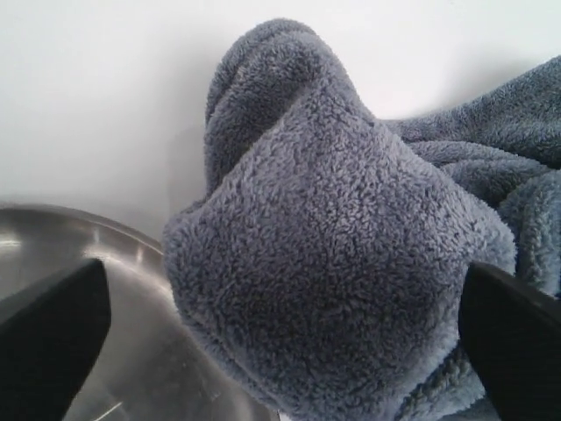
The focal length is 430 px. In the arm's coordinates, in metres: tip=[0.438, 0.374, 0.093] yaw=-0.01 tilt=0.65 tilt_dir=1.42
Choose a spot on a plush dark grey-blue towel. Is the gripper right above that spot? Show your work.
Plush dark grey-blue towel: pixel (333, 238)
Going straight down, the gripper lands at: (278, 314)
Error right in the picture ≈ 0.017 m
Error up in the picture ≈ 0.024 m
Picture right, in the arm's axes = (cos(yaw), sin(yaw)) = (cos(-0.01), sin(-0.01)) = (1.000, -0.010)
Picture up, in the arm's axes = (-sin(yaw), cos(yaw)) = (0.010, 1.000)
Move = error right * picture right + error up * picture up = 0.017 * (1.000, -0.010) + 0.024 * (0.010, 1.000) = (0.017, 0.024) m
Goal = tip + move = (0.438, 0.374) + (0.017, 0.024) = (0.455, 0.398) m
Distance to move = sqrt(0.017^2 + 0.024^2) = 0.029 m
Lined up (within 0.02 m)? 0.029 >= 0.02, so no
